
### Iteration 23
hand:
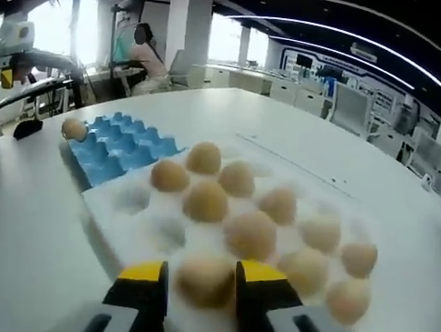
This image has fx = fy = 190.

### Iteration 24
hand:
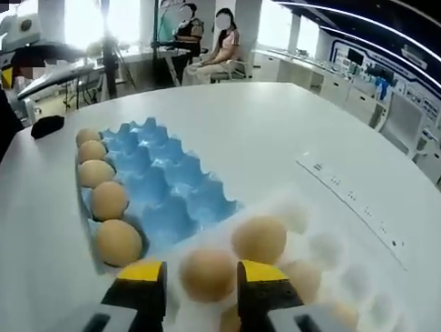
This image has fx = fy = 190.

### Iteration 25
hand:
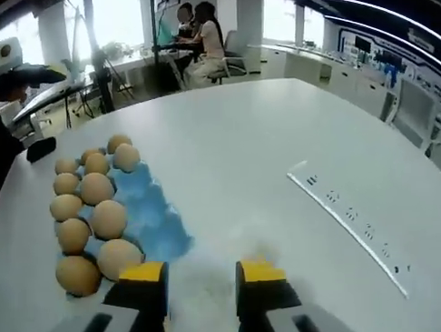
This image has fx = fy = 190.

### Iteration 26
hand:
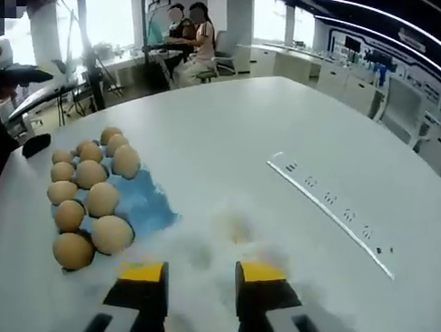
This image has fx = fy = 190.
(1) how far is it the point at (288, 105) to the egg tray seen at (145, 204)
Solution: ~0.49m
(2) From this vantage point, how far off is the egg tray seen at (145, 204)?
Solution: ~0.20m
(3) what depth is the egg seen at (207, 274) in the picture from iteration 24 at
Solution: ~0.12m
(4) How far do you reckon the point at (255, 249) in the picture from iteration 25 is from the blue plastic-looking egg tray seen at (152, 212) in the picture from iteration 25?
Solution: ~0.11m
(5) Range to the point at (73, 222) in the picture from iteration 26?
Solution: ~0.15m
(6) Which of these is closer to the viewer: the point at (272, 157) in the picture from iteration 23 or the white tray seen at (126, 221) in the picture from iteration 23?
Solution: the white tray seen at (126, 221) in the picture from iteration 23
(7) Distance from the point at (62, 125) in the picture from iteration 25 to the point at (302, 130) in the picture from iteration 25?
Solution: ~3.09m
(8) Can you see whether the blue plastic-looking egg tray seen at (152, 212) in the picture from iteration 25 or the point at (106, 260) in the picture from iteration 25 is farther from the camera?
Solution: the blue plastic-looking egg tray seen at (152, 212) in the picture from iteration 25
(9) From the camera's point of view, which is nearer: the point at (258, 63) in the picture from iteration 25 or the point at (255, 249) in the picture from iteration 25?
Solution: the point at (255, 249) in the picture from iteration 25
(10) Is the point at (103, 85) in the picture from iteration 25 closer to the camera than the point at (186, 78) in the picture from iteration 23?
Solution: yes
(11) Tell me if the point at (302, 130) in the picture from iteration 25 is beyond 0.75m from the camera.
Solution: no
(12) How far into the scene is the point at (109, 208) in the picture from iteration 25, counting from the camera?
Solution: ~0.16m
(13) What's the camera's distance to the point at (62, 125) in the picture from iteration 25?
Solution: ~2.09m
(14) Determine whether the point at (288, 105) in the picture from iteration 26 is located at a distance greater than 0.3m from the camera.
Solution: yes
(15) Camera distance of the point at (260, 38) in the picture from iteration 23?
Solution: ~5.81m
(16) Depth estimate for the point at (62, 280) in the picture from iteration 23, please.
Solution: ~0.10m
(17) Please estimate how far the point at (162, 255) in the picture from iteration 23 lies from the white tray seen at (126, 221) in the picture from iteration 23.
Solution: ~0.05m
